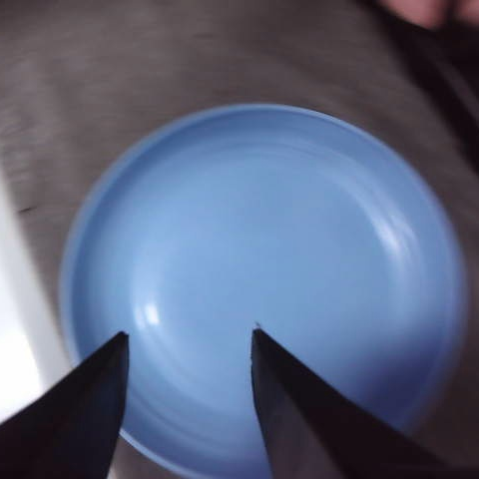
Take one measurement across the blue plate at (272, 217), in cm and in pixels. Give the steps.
Real span ≈ 20.0 cm
Edges: (70, 352), (446, 219)
Span in pixels = √((446 - 70)² + (352 - 219)²) = 399 px
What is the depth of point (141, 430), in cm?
21.9
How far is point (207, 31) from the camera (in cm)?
29.2
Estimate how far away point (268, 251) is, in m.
0.250
